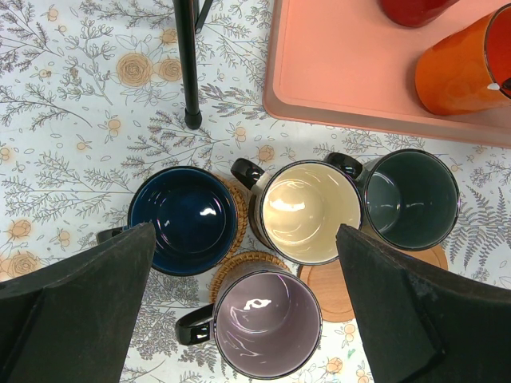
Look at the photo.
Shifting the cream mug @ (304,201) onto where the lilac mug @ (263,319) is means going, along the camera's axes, 4.5 cm to the left, 12.5 cm down and 0.9 cm back.
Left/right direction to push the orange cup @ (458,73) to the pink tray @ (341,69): left.
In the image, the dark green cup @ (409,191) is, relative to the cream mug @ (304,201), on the right.
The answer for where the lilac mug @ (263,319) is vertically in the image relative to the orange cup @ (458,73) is down.
